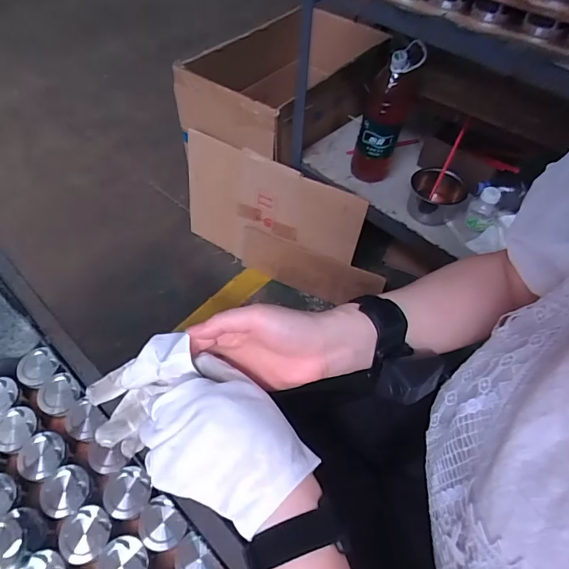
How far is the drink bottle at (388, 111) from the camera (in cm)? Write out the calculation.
Opposite edges: (412, 40), (361, 181)
Physical size ≈ 37.3 cm
Size in the image = √((412 - 361)² + (181 - 40)²) = 150 px
Focal length ≈ 420 px
Depth = focal length · physical size / size in the image = 420 · 37.3 / 150 = 104.4 cm
